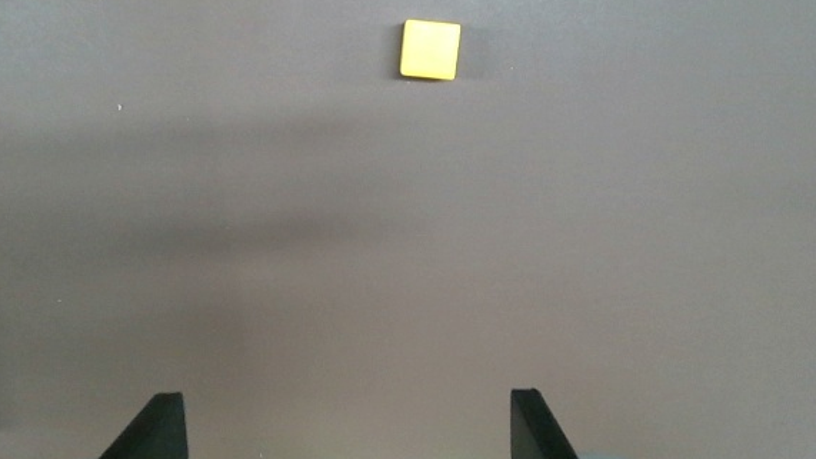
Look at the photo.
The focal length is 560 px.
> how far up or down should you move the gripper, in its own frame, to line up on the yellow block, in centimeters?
up 16.4cm
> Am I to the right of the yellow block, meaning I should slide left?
no
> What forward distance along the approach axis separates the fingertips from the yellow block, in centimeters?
approx. 37.5cm
